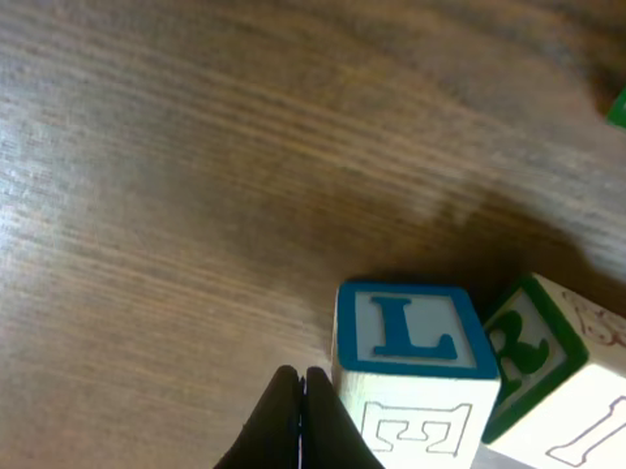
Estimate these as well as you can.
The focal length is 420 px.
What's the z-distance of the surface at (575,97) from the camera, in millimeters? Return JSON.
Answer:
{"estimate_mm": 82}
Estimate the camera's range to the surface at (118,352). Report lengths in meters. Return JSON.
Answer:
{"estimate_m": 0.121}
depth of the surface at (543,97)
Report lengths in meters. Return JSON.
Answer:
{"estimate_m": 0.082}
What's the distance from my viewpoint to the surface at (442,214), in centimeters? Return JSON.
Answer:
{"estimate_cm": 9.5}
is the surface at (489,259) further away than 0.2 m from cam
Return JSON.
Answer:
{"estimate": false}
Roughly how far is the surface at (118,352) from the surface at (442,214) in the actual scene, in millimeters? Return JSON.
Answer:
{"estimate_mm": 97}
